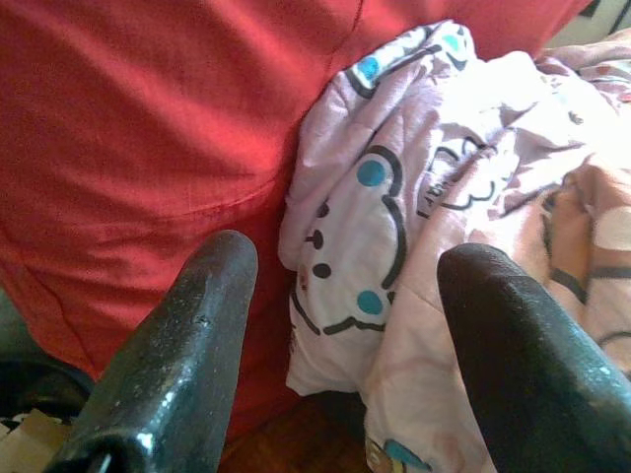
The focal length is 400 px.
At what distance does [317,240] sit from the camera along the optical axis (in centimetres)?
42.3

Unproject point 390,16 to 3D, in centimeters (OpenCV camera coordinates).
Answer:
(6.8, -20.2, 36.7)

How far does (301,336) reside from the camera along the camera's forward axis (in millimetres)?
452

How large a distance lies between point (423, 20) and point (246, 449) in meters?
0.657

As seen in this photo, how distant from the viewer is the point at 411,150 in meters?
0.385

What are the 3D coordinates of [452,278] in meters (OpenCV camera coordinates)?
(0.034, 0.011, 0.099)

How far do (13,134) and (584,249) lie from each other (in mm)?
393

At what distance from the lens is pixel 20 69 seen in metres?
0.193

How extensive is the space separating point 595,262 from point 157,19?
0.332 m

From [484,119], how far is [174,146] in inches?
12.05

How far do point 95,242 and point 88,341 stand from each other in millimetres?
132

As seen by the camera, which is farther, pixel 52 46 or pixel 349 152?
pixel 349 152

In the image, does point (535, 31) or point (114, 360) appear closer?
point (114, 360)

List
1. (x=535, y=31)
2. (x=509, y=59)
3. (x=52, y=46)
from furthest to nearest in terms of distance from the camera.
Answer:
(x=535, y=31), (x=509, y=59), (x=52, y=46)

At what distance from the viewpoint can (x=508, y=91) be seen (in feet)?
1.413

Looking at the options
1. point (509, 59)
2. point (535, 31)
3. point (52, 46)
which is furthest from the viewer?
point (535, 31)

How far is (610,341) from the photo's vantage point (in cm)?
26.1

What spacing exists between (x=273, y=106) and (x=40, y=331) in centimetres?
29.6

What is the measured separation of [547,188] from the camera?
0.392 m

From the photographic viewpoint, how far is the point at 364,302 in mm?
398

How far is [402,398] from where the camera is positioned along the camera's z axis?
1.221 feet

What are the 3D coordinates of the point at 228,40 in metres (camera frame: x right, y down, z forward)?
(-0.054, -0.119, 0.243)
